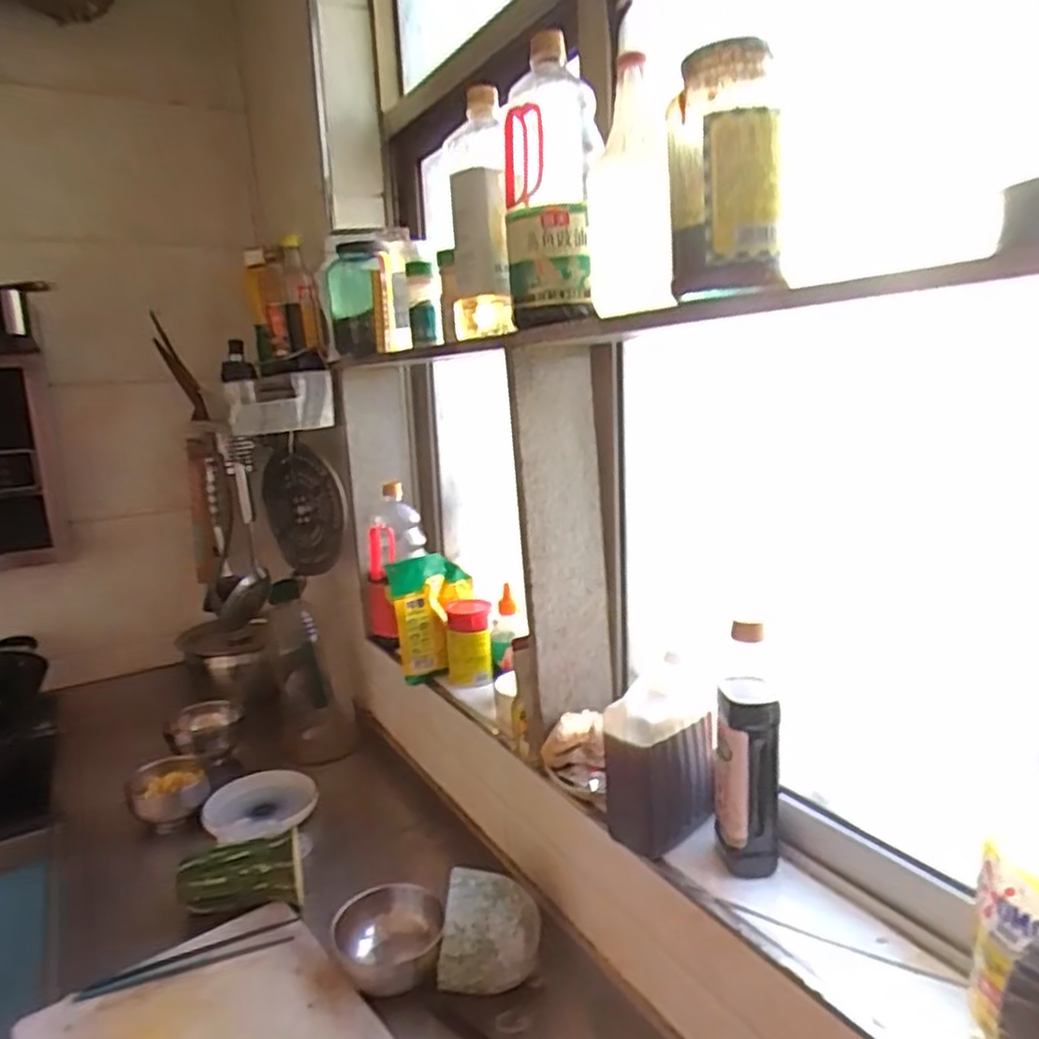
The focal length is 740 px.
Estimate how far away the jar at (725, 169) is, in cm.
51.5
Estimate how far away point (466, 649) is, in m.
1.129
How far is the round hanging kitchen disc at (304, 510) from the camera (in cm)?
140.6
